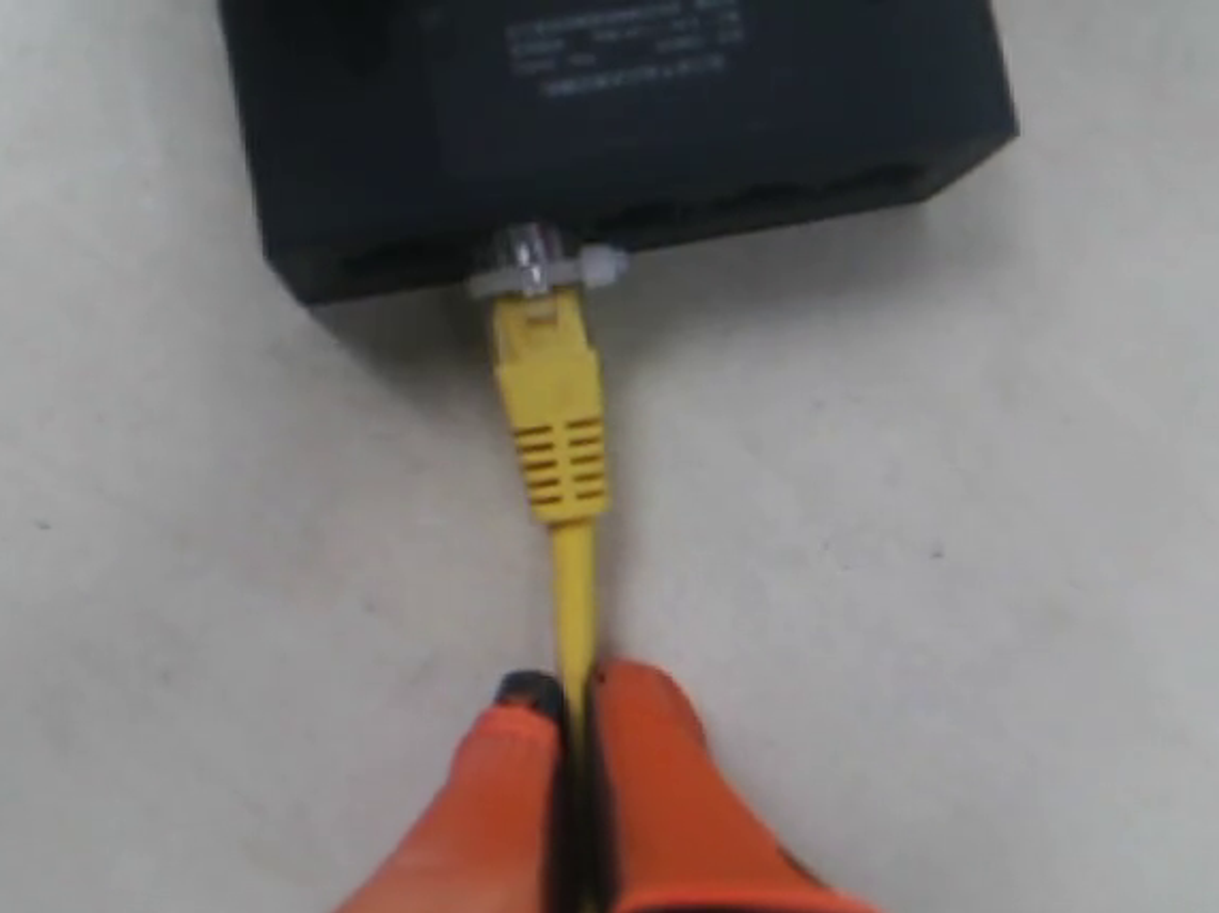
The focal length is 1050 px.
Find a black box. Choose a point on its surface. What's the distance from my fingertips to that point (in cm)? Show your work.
Where the fingertips would meet: at (581, 765), depth ~ 12.0 cm
Black box: at (415, 126), depth ~ 10.5 cm
Forward = object depth - fingertip depth = 10.5 - 12.0 = -1.5 cm
Right of the fingertips ~ -1.7 cm
Down from the fingertips ~ -6.8 cm
Total distance = sqrt(forward**2 + right**2 + down**2) = sqrt((-1.5)**2 + (-1.7)**2 + (-6.8)**2) = 7.2 cm
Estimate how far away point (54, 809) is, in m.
0.12
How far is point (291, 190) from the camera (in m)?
0.10
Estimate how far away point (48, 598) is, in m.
0.12
